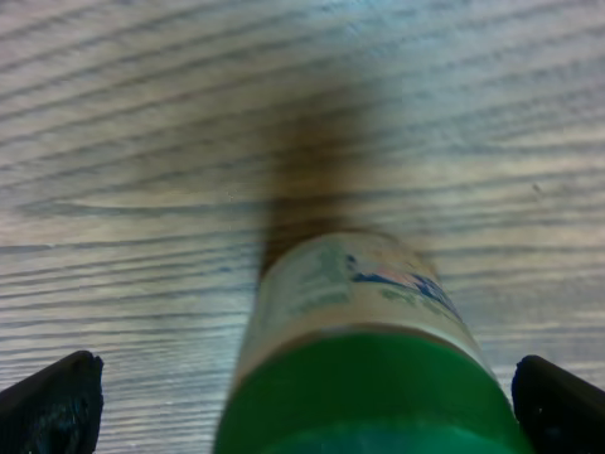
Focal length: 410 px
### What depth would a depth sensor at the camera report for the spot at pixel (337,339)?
7.7 centimetres

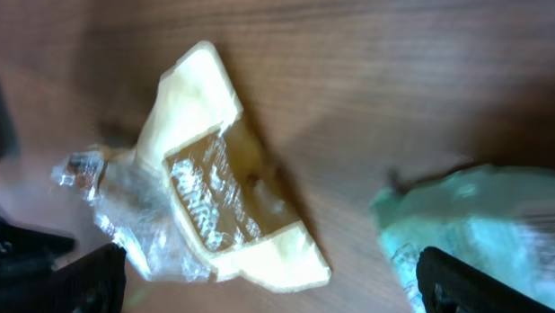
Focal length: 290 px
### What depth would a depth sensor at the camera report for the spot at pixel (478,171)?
11.3 centimetres

